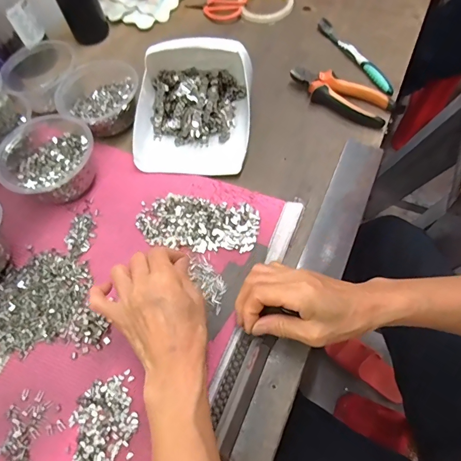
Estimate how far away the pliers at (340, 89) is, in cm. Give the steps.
Edge pixels: (292, 68), (392, 110)
Real span across the view ≈ 15.4 cm
Span in pixels = √((392 − 292)² + (110 − 68)²) = 108 px
Focal length ≈ 370 px
Distance = focal length × real span / span in pixels = 370 × 15.4 / 108 = 52.8 cm
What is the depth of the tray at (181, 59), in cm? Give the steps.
Edge pixels: (192, 37), (192, 174)
Real span across the view ≈ 18.3 cm
Span in pixels = 174 − 37 = 137 px
Distance = focal length × real span / span in pixels = 370 × 18.3 / 137 = 49.4 cm
